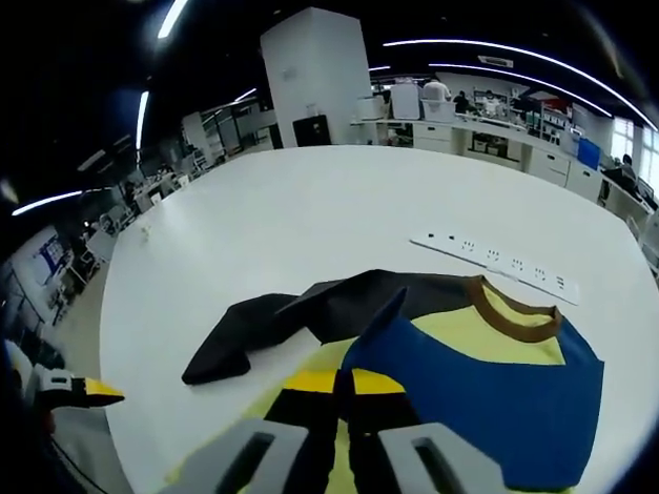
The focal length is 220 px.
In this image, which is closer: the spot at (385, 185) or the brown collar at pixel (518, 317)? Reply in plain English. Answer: Should be the brown collar at pixel (518, 317).
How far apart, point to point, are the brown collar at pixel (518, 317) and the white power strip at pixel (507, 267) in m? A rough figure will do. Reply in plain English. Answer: About 0.09m, straight-line.
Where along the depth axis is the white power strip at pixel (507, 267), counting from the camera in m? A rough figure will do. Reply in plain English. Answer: It's about 0.24m away.
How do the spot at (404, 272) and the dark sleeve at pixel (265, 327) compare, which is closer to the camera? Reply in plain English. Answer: That would be the dark sleeve at pixel (265, 327).
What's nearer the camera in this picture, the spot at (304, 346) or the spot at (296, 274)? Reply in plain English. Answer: The spot at (304, 346) is closer to the camera.
